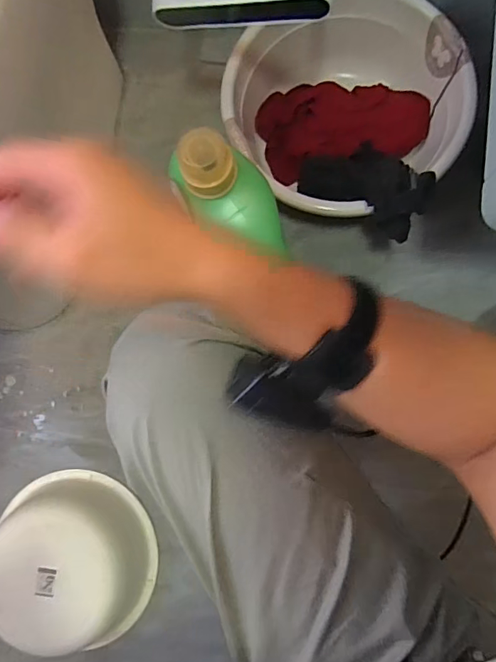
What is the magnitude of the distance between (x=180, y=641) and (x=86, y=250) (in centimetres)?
79.3

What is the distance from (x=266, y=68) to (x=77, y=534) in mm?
819

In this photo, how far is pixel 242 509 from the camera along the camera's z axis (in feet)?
1.057

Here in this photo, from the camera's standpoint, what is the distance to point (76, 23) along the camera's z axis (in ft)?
2.218

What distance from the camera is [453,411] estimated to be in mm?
278

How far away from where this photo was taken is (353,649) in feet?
1.129

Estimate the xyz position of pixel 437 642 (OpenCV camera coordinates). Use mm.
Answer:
(152, 250, 362)

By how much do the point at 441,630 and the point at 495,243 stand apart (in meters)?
0.587

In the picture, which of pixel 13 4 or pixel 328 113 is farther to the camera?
pixel 328 113

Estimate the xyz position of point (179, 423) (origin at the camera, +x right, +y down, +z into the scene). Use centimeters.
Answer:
(-4.8, 6.5, 31.6)

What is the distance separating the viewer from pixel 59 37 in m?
0.634

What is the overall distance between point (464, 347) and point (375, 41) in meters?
0.695

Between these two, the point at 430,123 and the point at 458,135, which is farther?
the point at 430,123

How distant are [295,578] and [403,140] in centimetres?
74.2

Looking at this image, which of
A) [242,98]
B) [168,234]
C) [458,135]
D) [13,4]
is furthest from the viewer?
[242,98]

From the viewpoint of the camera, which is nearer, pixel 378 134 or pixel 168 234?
pixel 168 234

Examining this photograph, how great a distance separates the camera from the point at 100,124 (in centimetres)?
81.7

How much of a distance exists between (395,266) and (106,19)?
0.681 metres

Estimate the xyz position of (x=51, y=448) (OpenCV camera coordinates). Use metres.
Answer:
(-0.358, 0.214, 0.826)

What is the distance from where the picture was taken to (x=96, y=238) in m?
0.213

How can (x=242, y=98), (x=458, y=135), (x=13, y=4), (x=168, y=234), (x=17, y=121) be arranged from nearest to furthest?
1. (x=168, y=234)
2. (x=13, y=4)
3. (x=17, y=121)
4. (x=458, y=135)
5. (x=242, y=98)

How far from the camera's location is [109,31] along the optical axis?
823 mm

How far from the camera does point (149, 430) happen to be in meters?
0.319
